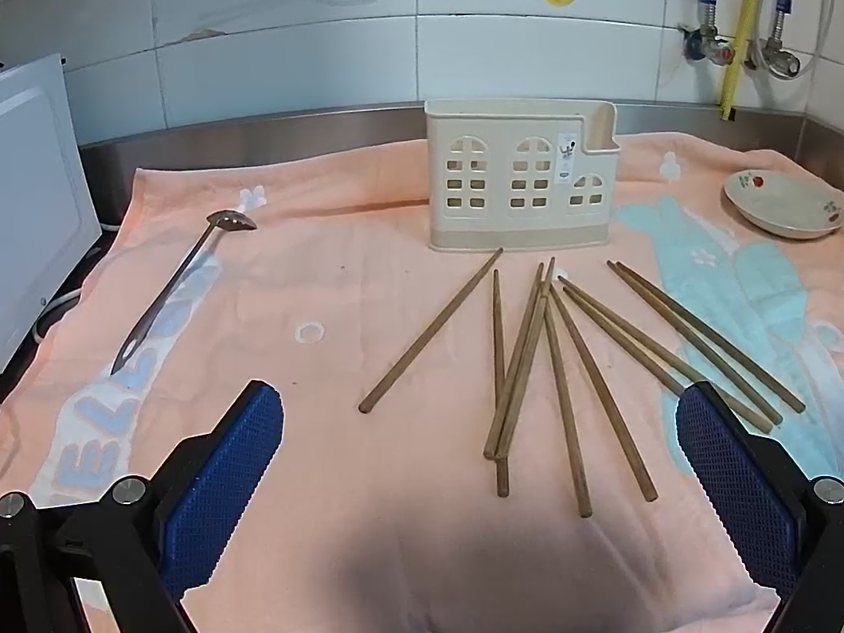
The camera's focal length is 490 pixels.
1. What's the spatial distance between the chopstick at (445, 313) and the metal spoon at (224, 220), in inches?
10.7
2. How much distance separates the camera from the metal spoon at (224, 220), in inches?
18.9
3. Can I get the width of the cream plastic holder at (521, 173), in inches?
7.3
